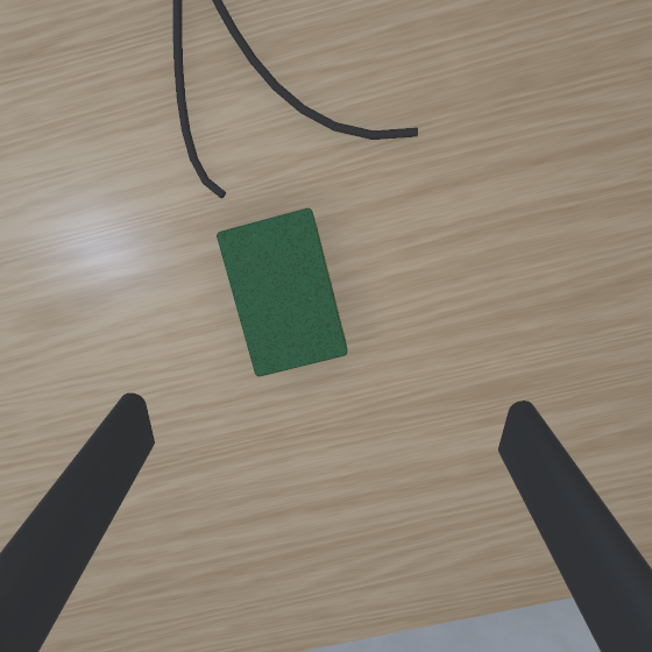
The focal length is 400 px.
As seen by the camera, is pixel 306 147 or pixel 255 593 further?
pixel 255 593

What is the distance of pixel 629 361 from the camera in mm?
301

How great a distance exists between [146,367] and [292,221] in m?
0.163

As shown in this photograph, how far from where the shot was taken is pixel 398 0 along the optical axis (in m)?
0.278

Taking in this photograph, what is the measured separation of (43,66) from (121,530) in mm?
358

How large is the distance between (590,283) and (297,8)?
288 millimetres

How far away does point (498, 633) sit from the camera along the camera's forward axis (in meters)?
0.538

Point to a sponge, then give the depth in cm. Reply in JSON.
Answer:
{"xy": [283, 292], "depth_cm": 26.5}

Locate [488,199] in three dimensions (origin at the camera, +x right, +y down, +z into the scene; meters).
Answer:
(0.118, -0.092, 0.291)

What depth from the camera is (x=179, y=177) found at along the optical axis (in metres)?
0.295

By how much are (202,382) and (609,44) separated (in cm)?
38.0

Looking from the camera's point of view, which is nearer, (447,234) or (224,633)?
(447,234)

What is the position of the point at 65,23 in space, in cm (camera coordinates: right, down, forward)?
(-18.6, -21.5, 28.5)

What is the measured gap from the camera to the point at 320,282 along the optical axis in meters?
0.264

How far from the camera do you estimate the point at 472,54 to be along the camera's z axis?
28.0 centimetres

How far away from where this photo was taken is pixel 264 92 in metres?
0.287

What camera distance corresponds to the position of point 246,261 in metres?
0.264

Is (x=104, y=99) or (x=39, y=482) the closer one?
(x=104, y=99)
